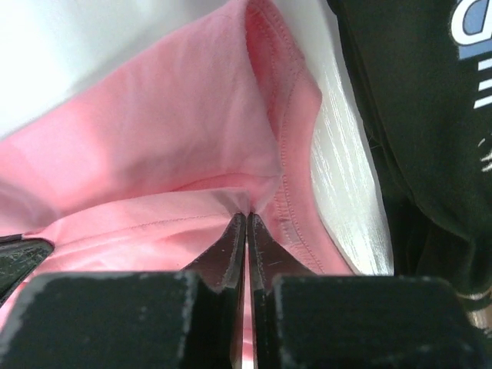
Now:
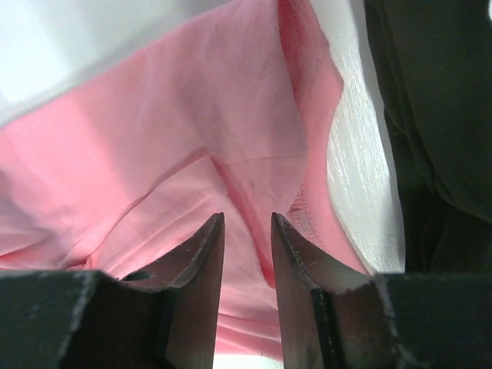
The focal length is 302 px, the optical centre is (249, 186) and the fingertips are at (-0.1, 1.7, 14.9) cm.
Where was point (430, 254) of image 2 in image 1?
[415, 261]
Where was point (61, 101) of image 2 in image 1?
[58, 113]
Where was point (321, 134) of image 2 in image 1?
[302, 147]
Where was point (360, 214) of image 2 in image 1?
[348, 224]
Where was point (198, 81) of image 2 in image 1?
[178, 96]
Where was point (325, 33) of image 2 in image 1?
[300, 45]
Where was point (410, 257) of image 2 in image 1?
[397, 263]
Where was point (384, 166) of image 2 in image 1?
[369, 176]
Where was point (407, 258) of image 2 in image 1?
[395, 265]
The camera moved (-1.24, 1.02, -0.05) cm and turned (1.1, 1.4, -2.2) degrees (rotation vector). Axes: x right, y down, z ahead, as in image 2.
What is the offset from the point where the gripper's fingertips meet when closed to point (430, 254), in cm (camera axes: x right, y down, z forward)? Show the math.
Match in image 1: (415, 261)
Lens distortion: small
With the camera's turn undone = (415, 261) rotated by (-1.1, -1.4, 2.2) degrees = (403, 272)
Parallax in x = 403 - 430 = -27 px
Pixels from centre = 403 - 249 = 154 px
Depth = (focal length * move right - pixels from centre * move ahead) / parallax = (302 * (-1.24) - 154 * (-0.05)) / (-27) = (-374.48 - (-7.7)) / (-27) = -366.78 / (-27) = 13.6 cm
Right of the camera = (x - centre x) * depth / focal length = (430 - 249) * 13.6 / 302 = 8.2 cm
Down from the camera = (y - centre y) * depth / focal length = (254 - 186) * 13.6 / 302 = 3.1 cm
Offset = (right, down, depth) - fingertips = (8.2, 3.1, 13.6) - (-0.1, 1.7, 14.9) = (8.3, 1.4, -1.3) cm
Between the fingers? no
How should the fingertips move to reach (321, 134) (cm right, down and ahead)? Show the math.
Match in image 1: (302, 147)
Lens distortion: small
With the camera's turn undone = (302, 147) rotated by (-1.1, -1.4, 2.2) degrees = (296, 155)
Parallax in x = 296 - 321 = -25 px
Pixels from centre = 296 - 249 = 47 px
Depth = (focal length * move right - pixels from centre * move ahead) / parallax = (302 * (-1.24) - 47 * (-0.05)) / (-25) = (-374.48 - (-2.35)) / (-25) = -372.13 / (-25) = 14.9 cm
Right of the camera = (x - centre x) * depth / focal length = (321 - 249) * 14.9 / 302 = 3.6 cm
Down from the camera = (y - centre y) * depth / focal length = (134 - 186) * 14.9 / 302 = -2.6 cm
Offset = (right, down, depth) - fingertips = (3.6, -2.6, 14.9) - (-0.1, 1.7, 14.9) = (3.7, -4.3, 0.0) cm
Between the fingers? no
